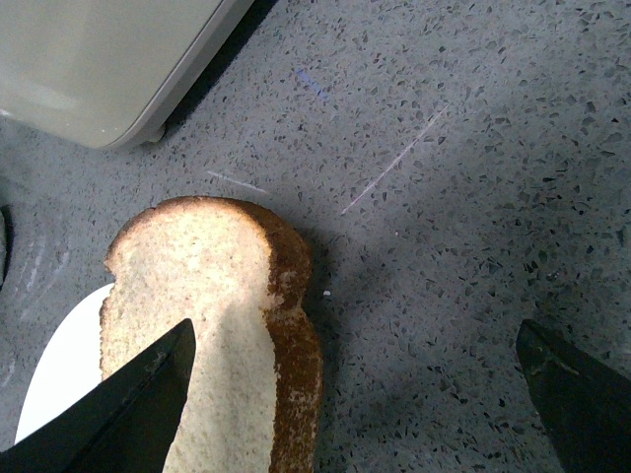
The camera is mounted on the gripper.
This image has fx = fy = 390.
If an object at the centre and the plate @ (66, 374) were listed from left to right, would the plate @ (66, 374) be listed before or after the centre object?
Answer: before
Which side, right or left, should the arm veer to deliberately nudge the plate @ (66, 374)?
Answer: left
